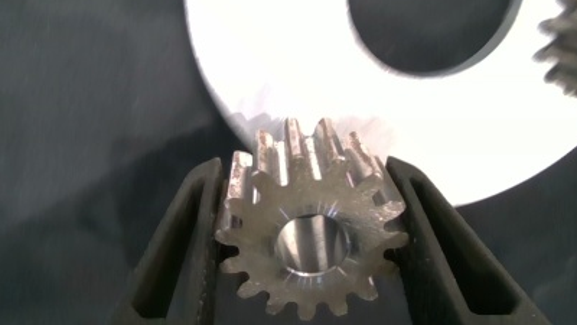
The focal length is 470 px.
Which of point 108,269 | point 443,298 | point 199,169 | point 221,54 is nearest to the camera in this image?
point 443,298

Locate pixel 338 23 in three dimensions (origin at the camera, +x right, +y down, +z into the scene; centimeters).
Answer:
(1.4, -4.0, 13.9)

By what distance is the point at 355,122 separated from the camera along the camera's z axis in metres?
0.148

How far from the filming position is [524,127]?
0.494 feet

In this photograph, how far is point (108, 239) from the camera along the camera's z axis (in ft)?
0.537

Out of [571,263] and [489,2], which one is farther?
[571,263]

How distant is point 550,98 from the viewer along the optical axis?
0.148 metres

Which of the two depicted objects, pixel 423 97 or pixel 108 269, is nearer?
pixel 423 97

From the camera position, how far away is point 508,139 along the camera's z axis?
5.97 inches

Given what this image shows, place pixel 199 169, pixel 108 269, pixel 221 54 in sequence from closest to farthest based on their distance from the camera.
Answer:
pixel 199 169 → pixel 221 54 → pixel 108 269

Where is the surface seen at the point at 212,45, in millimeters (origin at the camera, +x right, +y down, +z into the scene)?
(-22, -34, 138)

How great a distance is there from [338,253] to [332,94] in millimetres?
58

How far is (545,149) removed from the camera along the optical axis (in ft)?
0.504

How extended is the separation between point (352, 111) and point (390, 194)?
52 millimetres

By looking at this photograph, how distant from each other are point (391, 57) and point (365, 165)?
0.186 ft

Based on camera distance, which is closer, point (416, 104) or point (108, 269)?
point (416, 104)

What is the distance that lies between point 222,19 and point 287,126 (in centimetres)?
4.2

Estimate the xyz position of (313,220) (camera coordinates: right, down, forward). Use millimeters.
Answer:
(5, 13, 102)

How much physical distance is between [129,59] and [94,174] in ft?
0.135

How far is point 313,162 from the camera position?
0.327 feet

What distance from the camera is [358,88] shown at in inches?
5.70

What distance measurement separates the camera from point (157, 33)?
139 millimetres

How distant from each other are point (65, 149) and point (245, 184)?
0.271 feet
